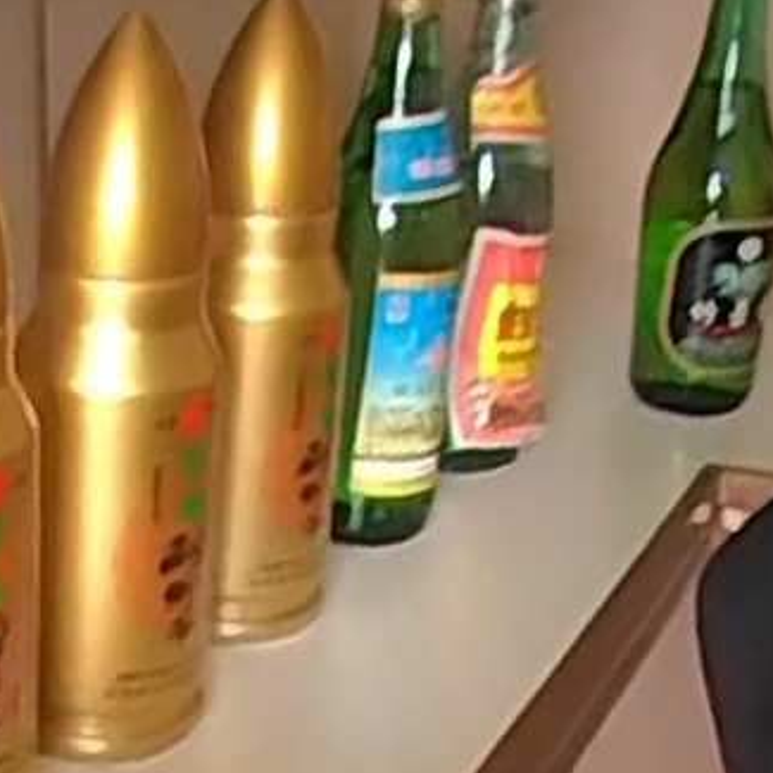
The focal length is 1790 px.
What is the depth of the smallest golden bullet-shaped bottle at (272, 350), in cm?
68.9
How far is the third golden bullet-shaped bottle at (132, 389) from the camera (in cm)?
59.7
